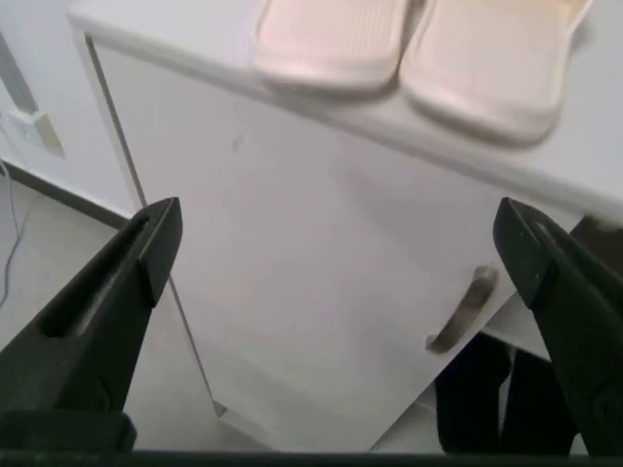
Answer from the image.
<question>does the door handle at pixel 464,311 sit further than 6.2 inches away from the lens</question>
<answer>Yes.</answer>
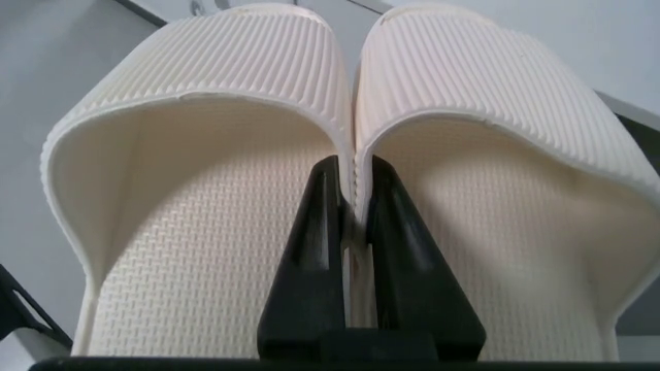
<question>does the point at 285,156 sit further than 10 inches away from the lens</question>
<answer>No.</answer>
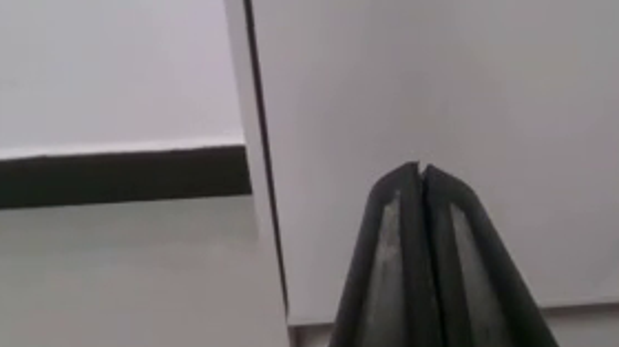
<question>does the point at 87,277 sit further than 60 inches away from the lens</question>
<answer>No.</answer>
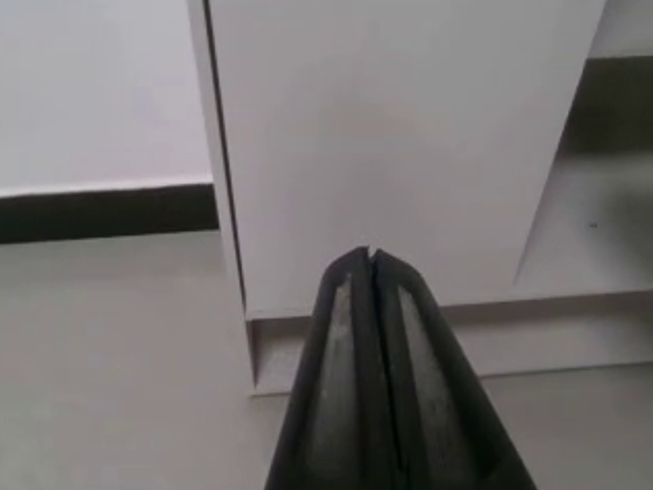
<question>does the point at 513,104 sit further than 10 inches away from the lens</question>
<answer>Yes.</answer>
